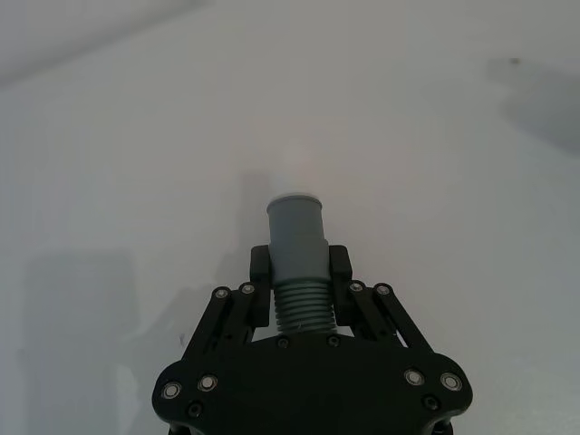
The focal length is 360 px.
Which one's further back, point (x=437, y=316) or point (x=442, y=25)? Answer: point (x=442, y=25)
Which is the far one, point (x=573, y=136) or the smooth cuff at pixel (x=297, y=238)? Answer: point (x=573, y=136)
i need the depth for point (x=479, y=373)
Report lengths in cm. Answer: 17.4
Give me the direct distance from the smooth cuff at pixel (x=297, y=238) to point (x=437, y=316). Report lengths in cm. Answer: 8.6
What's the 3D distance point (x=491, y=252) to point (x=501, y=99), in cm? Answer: 11.3
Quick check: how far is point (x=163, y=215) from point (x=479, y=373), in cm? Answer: 18.5
